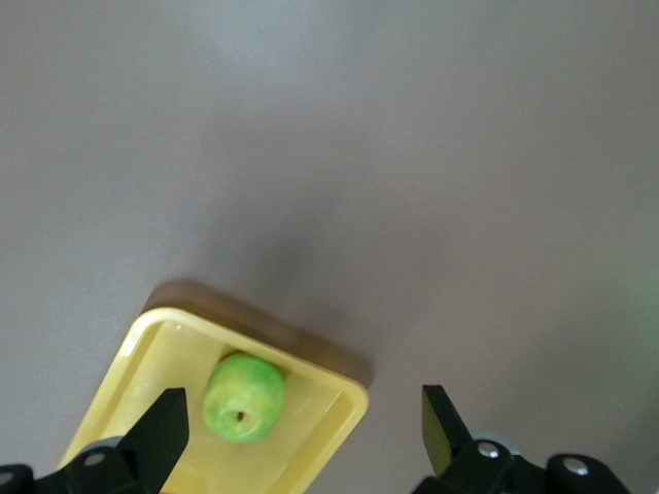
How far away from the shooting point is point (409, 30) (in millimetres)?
326

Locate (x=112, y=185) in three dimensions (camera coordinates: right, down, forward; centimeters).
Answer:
(-19.1, -5.5, 34.4)

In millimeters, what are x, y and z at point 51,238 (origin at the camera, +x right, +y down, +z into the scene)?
(-252, -9, 355)

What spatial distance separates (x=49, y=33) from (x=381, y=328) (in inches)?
15.43

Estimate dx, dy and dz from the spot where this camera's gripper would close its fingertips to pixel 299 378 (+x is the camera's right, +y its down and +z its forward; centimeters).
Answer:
(-2.6, 8.5, 28.1)

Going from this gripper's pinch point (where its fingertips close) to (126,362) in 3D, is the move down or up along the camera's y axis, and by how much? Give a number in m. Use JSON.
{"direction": "down", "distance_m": 0.050}

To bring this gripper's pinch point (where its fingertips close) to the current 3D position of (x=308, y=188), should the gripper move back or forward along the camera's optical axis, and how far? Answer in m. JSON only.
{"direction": "forward", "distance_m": 0.204}

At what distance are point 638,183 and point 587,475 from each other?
1.403ft

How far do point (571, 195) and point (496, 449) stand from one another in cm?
37.9

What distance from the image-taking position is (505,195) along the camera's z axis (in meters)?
0.395

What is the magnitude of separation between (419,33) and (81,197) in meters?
0.321

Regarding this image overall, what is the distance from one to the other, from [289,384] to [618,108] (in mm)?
434

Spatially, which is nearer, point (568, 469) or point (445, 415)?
point (568, 469)

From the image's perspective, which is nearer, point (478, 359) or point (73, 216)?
point (73, 216)

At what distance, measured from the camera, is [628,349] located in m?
0.499

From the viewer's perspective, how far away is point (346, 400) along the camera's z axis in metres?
0.451

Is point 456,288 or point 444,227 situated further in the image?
point 456,288

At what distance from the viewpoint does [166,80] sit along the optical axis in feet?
1.045

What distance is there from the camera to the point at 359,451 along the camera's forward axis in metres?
0.510

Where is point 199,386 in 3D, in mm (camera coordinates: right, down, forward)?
(-144, 150, 431)

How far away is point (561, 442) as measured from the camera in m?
0.549

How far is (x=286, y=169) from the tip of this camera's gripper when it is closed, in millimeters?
236

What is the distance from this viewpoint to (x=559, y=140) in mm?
380

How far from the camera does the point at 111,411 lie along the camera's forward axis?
1.367 ft

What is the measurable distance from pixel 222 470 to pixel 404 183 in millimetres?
403

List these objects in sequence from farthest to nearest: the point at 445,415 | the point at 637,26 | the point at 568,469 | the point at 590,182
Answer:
the point at 590,182 → the point at 637,26 → the point at 445,415 → the point at 568,469

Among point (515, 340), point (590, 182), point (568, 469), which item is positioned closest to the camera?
point (568, 469)
